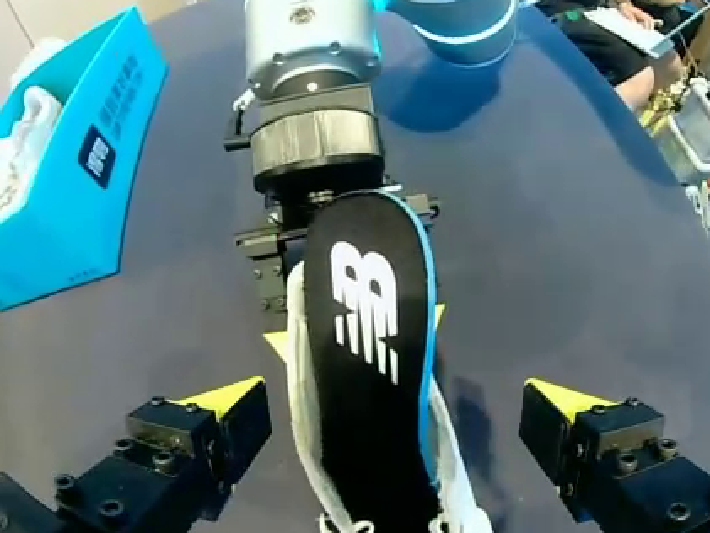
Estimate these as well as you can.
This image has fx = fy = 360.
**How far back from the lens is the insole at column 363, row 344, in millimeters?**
151

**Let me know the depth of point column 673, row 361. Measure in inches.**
9

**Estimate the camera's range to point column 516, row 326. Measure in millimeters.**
256

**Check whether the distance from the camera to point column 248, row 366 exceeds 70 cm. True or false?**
False

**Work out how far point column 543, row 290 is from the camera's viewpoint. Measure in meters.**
0.26

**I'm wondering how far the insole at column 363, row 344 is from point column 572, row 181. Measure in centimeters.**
28

